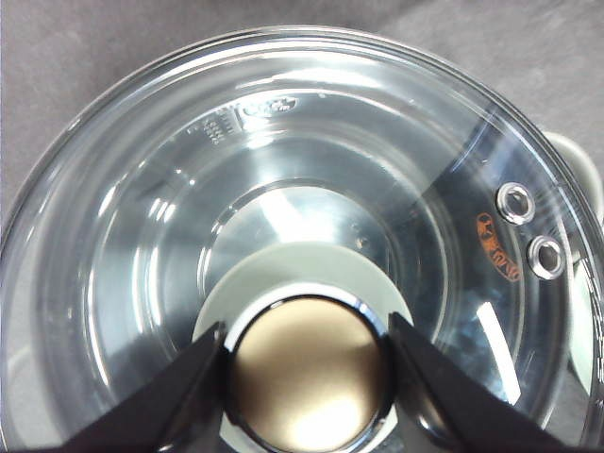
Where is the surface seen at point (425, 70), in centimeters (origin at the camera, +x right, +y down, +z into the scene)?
(4.7, -6.6, 18.4)

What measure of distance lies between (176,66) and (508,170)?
0.483ft

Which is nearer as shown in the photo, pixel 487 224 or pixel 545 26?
pixel 487 224

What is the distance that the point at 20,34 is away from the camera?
315 mm

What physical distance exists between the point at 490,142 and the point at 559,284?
6.9cm

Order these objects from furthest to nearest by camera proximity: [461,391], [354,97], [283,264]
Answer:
[354,97] > [283,264] > [461,391]

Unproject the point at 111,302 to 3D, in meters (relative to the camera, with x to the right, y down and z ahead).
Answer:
(-0.104, 0.039, 0.221)

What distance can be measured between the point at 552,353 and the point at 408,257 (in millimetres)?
119

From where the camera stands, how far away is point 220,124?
0.668 feet

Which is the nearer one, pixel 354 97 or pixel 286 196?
pixel 354 97

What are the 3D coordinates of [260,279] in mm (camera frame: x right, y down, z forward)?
(-17, 17, 136)

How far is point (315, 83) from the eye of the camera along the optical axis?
19.2cm

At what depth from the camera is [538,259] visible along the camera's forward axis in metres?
0.193

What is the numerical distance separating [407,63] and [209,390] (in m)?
0.150

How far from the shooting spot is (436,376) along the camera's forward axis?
92mm

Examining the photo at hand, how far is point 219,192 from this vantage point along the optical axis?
0.886 ft

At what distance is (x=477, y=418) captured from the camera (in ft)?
0.254

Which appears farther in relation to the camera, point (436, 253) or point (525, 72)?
point (525, 72)

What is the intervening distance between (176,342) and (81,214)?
11.1 centimetres

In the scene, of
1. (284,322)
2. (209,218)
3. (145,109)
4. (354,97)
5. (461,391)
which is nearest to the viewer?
(461,391)

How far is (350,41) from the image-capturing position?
0.597 ft

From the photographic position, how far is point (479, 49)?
33.8 centimetres

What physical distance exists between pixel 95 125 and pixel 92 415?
12.6cm
